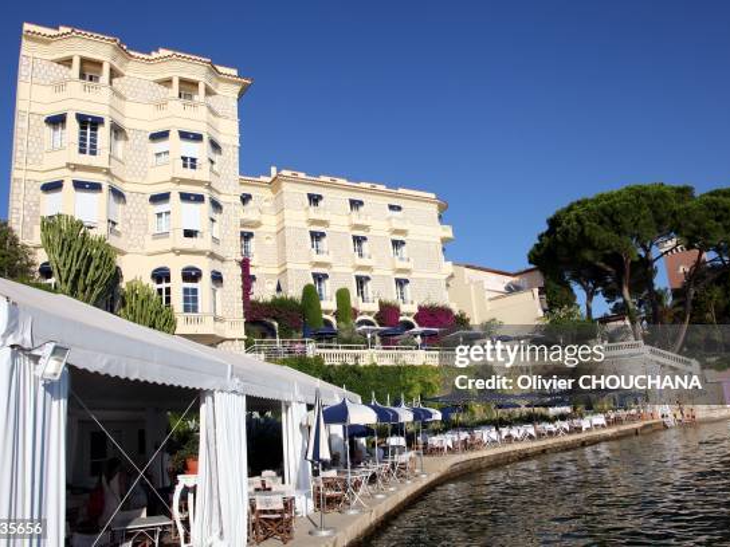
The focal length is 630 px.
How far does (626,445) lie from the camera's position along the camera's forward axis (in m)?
27.2

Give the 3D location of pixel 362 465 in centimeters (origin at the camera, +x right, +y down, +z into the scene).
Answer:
(-5, 487, 1602)

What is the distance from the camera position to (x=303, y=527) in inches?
407

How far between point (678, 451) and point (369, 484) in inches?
538

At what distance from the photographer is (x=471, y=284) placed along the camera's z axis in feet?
173

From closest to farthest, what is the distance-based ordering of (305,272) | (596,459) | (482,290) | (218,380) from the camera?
(218,380) → (596,459) → (305,272) → (482,290)

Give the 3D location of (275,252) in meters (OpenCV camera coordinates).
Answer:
(-6.04, -1.41, 42.91)

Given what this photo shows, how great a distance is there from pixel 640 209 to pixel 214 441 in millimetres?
43287

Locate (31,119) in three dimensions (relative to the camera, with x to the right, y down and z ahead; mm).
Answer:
(-14838, -6836, 28188)

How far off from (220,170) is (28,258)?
10.2 m

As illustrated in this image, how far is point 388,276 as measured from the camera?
4516cm

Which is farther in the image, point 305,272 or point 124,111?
point 305,272

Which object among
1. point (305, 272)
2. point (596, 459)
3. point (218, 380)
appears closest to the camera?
point (218, 380)

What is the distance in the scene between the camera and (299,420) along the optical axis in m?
12.3

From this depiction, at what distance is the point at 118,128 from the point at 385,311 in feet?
69.0

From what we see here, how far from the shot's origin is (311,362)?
29765mm

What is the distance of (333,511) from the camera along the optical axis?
12.1 meters

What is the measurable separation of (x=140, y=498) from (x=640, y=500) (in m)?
10.3

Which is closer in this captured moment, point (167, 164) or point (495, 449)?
point (495, 449)

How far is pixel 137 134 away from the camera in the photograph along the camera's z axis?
1204 inches

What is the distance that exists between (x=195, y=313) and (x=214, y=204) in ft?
19.0

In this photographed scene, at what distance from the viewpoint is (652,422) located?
117ft

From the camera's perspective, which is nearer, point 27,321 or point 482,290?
point 27,321
